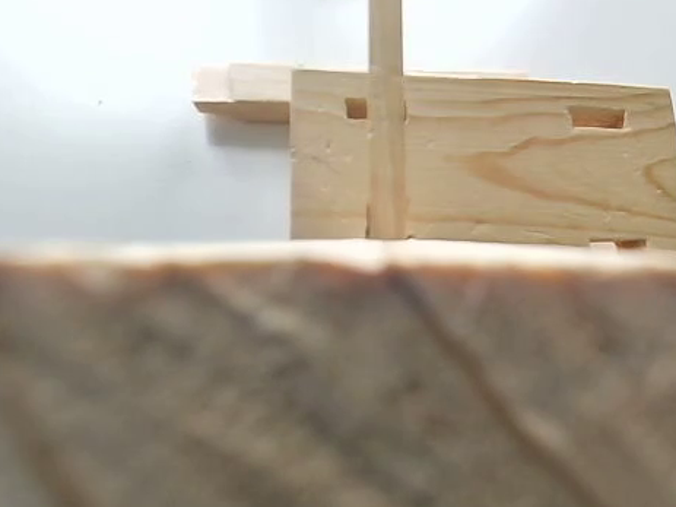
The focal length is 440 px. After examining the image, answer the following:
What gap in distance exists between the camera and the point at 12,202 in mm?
274

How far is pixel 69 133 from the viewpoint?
11.63 inches

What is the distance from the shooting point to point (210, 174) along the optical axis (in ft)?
0.937

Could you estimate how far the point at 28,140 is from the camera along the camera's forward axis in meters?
0.292

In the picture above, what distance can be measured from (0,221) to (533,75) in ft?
1.197

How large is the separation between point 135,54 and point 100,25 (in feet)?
0.129

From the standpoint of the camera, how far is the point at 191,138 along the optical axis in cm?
29.7

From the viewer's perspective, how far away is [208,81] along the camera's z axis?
0.292 metres

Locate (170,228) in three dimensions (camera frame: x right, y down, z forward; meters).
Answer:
(-0.097, -0.014, 0.268)

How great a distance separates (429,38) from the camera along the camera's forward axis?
0.343 metres

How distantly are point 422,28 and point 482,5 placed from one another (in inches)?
2.45

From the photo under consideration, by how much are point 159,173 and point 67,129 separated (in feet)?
0.221

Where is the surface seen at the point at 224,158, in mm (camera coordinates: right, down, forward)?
(-72, -60, 291)

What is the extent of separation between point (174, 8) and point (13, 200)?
0.181m

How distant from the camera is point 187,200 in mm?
277

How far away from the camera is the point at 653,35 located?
357 mm

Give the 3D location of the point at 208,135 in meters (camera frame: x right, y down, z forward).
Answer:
(-0.084, -0.077, 0.298)

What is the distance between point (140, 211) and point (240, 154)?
6.9 centimetres
